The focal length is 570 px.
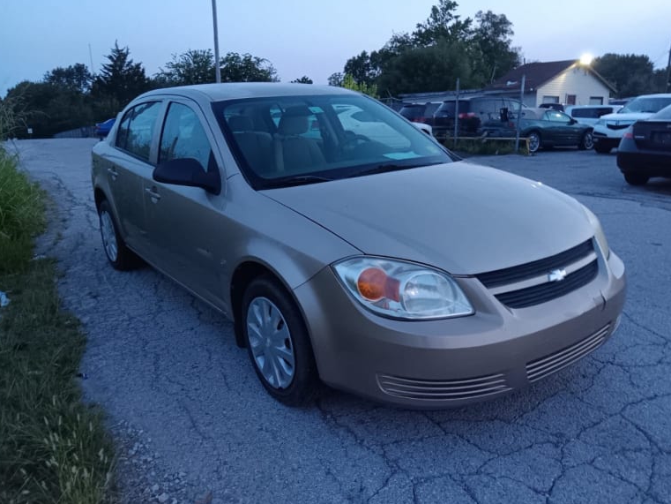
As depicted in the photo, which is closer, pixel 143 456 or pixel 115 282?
pixel 143 456

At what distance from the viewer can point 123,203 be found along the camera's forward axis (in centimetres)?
485

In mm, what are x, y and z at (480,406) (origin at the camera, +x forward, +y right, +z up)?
(2995, 761, -807)

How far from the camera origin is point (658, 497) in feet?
7.55

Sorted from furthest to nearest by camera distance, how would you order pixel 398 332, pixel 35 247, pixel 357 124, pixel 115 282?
pixel 35 247
pixel 115 282
pixel 357 124
pixel 398 332

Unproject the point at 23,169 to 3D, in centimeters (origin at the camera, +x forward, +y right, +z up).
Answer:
(875, -472, 124)

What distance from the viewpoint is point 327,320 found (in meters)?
2.58

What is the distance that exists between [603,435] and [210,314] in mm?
2835

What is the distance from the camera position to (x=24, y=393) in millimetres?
3055

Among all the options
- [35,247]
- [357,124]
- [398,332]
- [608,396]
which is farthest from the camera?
[35,247]

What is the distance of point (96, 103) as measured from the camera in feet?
223

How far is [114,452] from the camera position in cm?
266

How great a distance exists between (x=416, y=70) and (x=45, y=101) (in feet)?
141

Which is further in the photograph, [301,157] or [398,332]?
[301,157]

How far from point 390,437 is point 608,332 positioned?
1.25 meters

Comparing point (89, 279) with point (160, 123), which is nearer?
point (160, 123)

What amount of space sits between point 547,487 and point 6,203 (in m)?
6.57

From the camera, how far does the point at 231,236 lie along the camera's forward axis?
10.5ft

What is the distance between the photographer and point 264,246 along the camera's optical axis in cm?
292

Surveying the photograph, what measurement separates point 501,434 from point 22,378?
260cm

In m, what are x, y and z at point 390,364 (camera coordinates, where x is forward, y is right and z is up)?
(2.45, 0.23, -0.48)

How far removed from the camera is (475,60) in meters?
66.9

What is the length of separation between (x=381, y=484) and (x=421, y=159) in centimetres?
213
